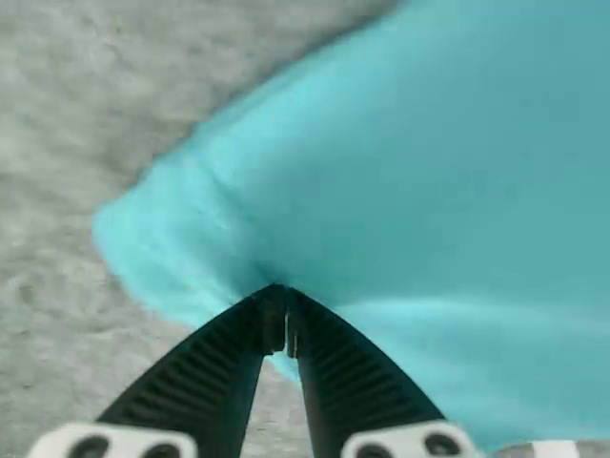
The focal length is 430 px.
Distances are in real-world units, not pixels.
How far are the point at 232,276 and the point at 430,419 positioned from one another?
77mm

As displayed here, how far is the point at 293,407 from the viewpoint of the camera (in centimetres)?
17.9

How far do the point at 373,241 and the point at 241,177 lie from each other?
44 mm

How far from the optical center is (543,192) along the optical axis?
0.120 meters

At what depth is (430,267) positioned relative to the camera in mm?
136

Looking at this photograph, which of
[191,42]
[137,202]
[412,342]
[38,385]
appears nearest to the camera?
[191,42]

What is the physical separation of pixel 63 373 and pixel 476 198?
16.6 centimetres

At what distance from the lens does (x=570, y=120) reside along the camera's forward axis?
0.376ft

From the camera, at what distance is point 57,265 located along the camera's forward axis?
140 millimetres

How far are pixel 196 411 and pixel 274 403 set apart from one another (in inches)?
3.96

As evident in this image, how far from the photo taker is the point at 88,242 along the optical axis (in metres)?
0.135

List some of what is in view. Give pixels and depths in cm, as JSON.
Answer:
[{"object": "teal shirt", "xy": [429, 181], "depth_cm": 12.0}]

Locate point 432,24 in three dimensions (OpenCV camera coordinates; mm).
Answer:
(28, -49, 103)

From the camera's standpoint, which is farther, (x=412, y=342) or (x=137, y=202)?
(x=412, y=342)

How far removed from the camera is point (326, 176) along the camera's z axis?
121 mm

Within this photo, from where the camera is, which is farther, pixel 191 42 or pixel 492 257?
pixel 492 257

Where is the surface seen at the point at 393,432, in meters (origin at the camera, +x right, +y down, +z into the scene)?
(0.014, 0.036, 0.077)

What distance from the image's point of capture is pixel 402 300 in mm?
143
